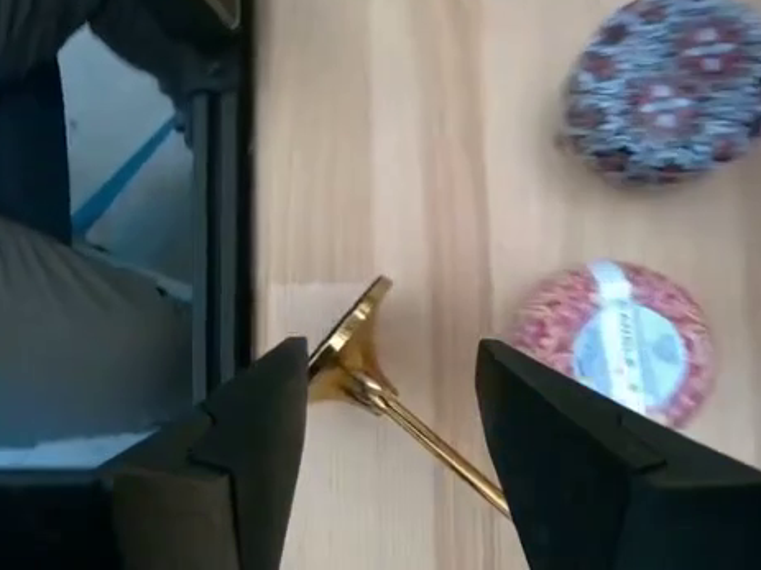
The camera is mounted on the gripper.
[request] How big a vertical shift, in the tool frame, aims the gripper at the small round pink patterned tin located at 673,86 in cm?
[reply] up: 5.2
[request] Along the gripper's pointing direction, would the small round pink patterned tin located at 673,86 lie beyond a 20 cm advance? True or false?
[reply] false
[request] In the left-right direction, how far is the small round pink patterned tin located at 673,86 from the fingers in cm?
[reply] right: 9.0
